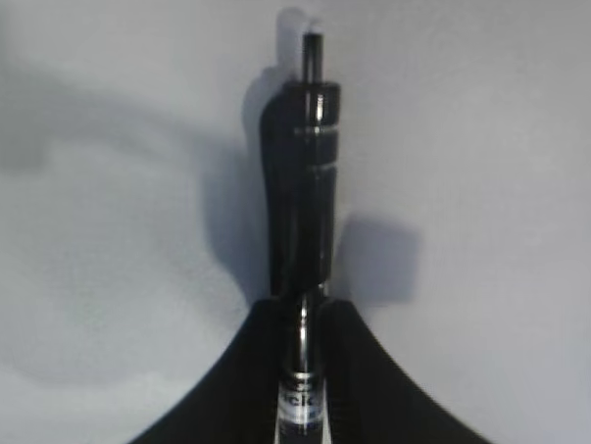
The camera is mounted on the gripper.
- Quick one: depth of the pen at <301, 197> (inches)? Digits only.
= 4
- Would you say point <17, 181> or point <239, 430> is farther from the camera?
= point <17, 181>
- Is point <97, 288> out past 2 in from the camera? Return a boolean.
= true
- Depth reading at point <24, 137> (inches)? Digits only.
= 4
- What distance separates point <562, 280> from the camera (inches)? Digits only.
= 5
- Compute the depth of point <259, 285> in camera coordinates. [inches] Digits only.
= 5
